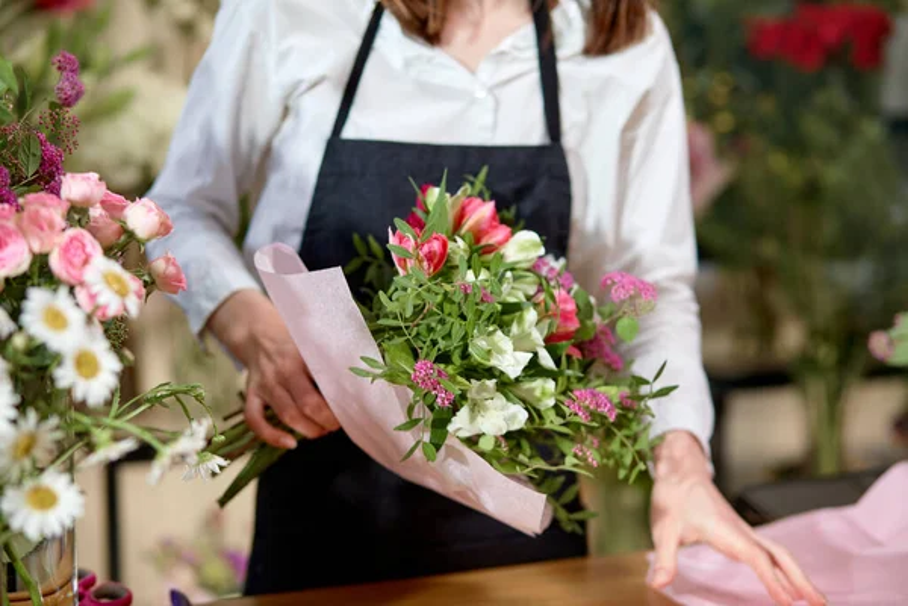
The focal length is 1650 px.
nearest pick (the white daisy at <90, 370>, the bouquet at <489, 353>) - The white daisy.
